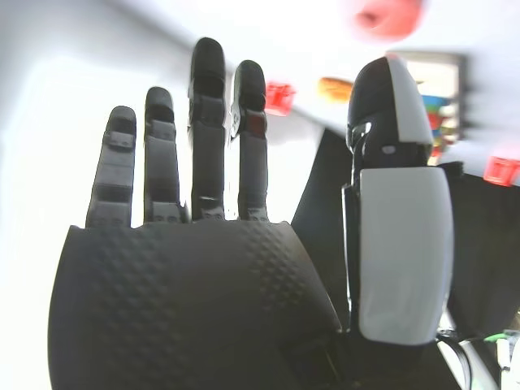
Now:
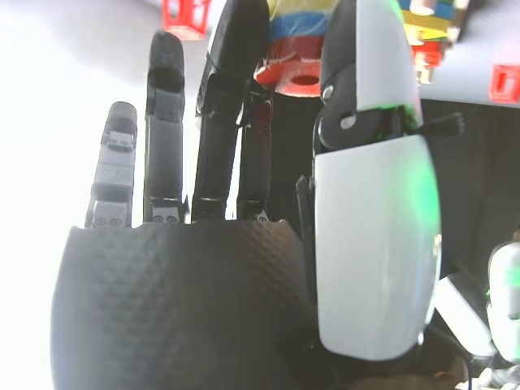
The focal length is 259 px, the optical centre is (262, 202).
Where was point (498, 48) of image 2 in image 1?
[490, 148]
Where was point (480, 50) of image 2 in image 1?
[477, 147]
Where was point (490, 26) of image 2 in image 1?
[479, 136]
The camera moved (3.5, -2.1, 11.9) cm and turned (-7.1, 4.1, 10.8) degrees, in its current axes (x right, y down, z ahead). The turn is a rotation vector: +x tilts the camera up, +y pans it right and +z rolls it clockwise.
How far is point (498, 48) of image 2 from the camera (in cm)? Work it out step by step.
In image 1: (490, 148)
Lens distortion: too large to triangulate
Depth ≈ 27.5 cm
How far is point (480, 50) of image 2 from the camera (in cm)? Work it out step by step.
In image 1: (477, 147)
Lens distortion: too large to triangulate
Depth ≈ 28.8 cm
